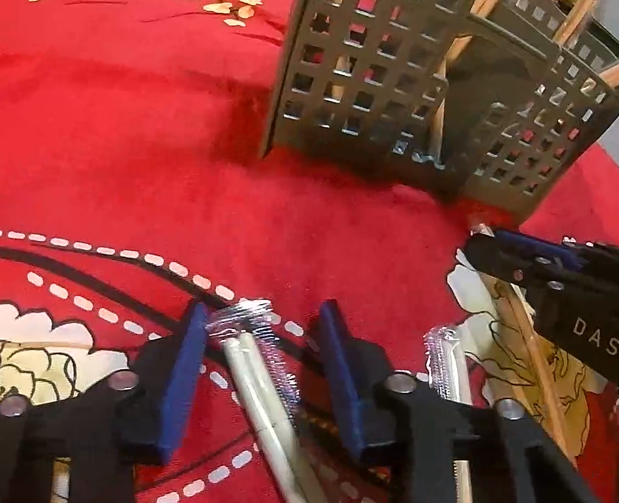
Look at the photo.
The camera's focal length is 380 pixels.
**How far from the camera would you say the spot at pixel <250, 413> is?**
10.4 cm.

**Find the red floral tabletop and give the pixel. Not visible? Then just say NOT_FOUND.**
<48, 127>

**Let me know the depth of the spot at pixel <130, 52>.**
18.3 cm.

